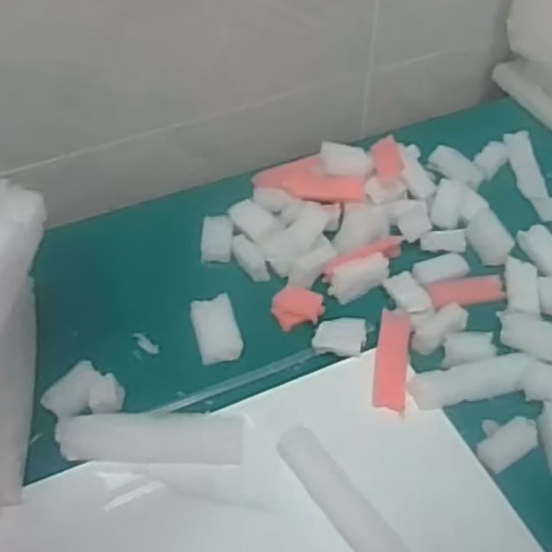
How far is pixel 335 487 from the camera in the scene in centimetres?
55.4

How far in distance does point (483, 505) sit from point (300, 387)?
0.567 feet

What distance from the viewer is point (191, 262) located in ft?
2.361

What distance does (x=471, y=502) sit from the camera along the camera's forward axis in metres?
0.549

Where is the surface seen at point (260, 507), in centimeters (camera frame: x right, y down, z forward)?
(-1.1, 17.0, 54.1)

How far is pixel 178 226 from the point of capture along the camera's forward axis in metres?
0.744

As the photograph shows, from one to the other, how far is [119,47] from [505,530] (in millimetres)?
539

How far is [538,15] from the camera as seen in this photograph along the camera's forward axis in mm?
846

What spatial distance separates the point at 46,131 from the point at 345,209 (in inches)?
11.67

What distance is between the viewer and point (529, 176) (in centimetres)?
82.9

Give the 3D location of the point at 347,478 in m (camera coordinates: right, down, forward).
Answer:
(0.055, 0.154, 0.559)

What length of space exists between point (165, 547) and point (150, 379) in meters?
0.158

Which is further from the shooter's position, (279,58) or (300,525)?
(279,58)

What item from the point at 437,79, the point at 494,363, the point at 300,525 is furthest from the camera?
the point at 437,79

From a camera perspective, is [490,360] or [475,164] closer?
[490,360]

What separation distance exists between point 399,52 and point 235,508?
57.1 cm

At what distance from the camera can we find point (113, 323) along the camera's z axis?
2.209 feet

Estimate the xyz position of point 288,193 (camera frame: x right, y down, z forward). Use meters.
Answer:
(0.014, -0.085, 0.771)

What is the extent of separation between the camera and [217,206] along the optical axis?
0.767m

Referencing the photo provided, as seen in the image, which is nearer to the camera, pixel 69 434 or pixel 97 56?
pixel 69 434

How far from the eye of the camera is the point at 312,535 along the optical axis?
0.527m

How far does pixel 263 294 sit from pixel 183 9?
284 millimetres

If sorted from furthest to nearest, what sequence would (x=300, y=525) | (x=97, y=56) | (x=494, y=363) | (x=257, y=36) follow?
1. (x=257, y=36)
2. (x=97, y=56)
3. (x=494, y=363)
4. (x=300, y=525)
